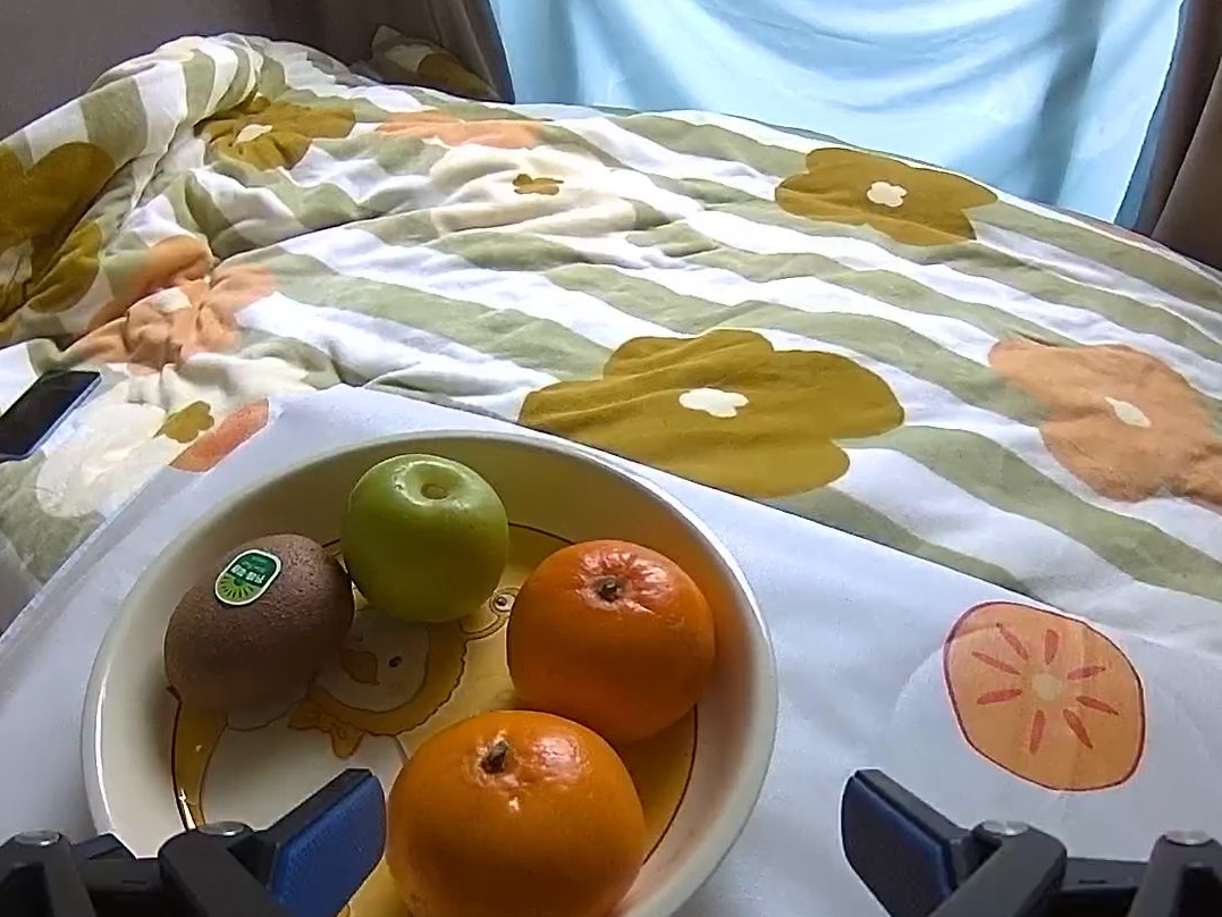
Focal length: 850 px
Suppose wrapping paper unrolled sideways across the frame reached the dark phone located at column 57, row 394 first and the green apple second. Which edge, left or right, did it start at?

left

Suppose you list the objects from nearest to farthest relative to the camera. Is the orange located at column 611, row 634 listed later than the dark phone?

no

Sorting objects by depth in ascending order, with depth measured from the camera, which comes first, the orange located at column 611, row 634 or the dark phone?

the orange

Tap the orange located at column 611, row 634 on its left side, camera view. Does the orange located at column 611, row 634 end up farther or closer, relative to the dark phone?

farther

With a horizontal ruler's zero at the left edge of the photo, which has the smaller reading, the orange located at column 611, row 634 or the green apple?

the green apple

